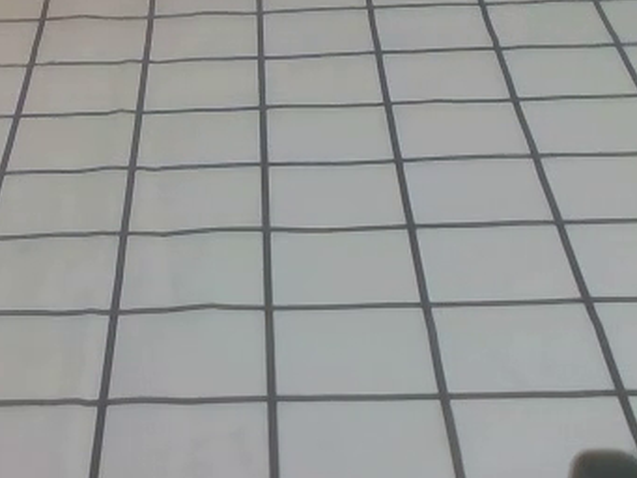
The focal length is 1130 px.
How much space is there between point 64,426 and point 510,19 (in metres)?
0.280

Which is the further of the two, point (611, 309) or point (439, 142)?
point (439, 142)

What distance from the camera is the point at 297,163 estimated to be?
41.0 cm

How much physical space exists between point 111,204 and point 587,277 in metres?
0.160

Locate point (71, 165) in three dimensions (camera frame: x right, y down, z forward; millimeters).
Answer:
(-90, -27, 411)

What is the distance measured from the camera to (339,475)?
294mm

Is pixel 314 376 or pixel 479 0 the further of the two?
pixel 479 0

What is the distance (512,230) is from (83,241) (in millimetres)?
142

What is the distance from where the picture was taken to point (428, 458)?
11.78 inches

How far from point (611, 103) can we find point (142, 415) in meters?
0.227

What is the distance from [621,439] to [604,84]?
18.5 centimetres

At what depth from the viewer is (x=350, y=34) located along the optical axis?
0.486m

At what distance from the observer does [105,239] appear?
1.229 ft

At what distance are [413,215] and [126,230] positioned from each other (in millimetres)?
97

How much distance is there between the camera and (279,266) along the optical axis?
1.192 feet

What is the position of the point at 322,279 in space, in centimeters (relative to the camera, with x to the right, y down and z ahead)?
(0.1, 1.3, 35.8)

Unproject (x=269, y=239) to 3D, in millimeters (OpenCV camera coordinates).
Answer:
(-16, 0, 374)

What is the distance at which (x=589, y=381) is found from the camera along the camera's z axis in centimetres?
32.3

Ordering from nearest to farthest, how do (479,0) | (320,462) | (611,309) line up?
(320,462), (611,309), (479,0)

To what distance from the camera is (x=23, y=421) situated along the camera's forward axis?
12.15 inches

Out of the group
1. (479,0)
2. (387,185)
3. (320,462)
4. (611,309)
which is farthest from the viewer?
(479,0)

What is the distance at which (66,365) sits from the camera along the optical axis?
327mm

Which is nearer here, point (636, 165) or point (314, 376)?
point (314, 376)
